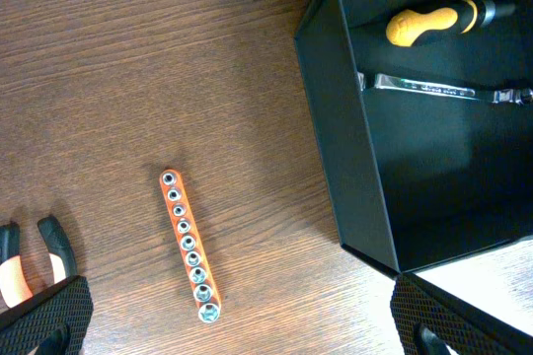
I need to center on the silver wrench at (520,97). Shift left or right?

Right.

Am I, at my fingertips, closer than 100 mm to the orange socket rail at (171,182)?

no

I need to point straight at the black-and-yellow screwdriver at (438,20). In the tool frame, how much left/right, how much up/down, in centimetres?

Aligning the claw with the black-and-yellow screwdriver at (438,20) in the gripper's frame takes 14.8 cm to the right and 7.4 cm up.

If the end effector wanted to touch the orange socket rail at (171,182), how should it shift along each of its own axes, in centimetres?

In the end effector's own frame, reaching the orange socket rail at (171,182) takes a move of 5.4 cm to the left, 3.7 cm down and 14.4 cm forward.

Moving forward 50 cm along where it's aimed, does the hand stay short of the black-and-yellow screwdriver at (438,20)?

no

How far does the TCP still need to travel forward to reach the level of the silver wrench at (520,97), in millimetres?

I'd say 208 mm.

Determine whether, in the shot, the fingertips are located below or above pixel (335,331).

In the shot, the fingertips are above pixel (335,331).

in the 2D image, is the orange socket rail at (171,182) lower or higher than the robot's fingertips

The orange socket rail at (171,182) is higher in the 2D image.

